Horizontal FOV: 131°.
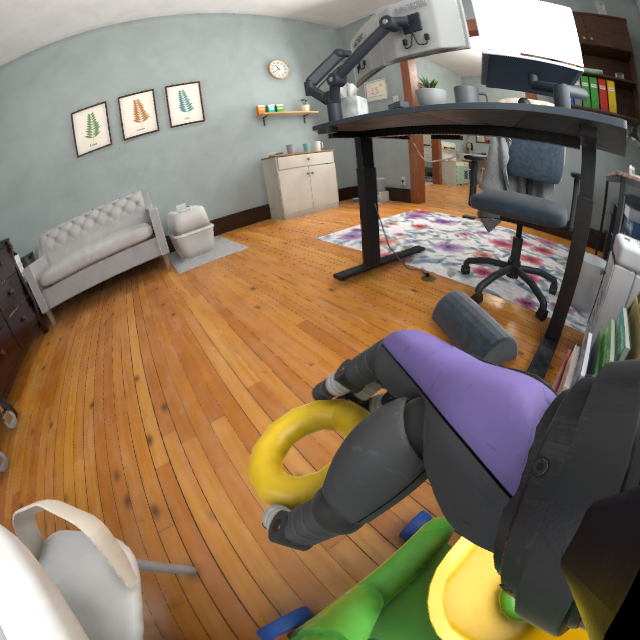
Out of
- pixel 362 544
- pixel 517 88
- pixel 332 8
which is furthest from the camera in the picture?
pixel 332 8

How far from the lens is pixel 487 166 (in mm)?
1177

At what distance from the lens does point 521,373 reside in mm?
63

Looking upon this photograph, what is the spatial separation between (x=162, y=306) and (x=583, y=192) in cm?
213.0

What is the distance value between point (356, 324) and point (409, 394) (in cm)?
109.5

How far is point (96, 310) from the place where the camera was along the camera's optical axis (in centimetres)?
173.1

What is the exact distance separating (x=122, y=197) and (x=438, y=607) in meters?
3.12

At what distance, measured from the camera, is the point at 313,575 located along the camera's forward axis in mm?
413

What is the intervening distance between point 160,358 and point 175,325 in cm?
28.0

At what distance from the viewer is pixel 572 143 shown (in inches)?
19.78

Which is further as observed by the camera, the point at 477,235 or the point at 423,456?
the point at 477,235

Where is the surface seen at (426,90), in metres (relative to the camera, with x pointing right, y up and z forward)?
(0.306, 0.659, 0.576)

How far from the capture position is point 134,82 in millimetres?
1678

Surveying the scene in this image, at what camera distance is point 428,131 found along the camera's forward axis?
0.92 meters

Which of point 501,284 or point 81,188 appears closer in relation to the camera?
point 501,284

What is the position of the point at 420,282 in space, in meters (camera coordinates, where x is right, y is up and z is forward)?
(0.541, 0.202, 1.436)

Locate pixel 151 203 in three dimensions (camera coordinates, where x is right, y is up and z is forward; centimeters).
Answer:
(-177.8, 123.0, 241.8)

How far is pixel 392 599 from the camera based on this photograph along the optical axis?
19.5cm

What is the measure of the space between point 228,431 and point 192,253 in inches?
80.53

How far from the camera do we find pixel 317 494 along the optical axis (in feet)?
0.30

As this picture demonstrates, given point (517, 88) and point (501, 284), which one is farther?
point (501, 284)

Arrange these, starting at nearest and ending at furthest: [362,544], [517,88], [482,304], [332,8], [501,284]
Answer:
[362,544]
[517,88]
[482,304]
[501,284]
[332,8]

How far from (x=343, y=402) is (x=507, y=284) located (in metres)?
1.56
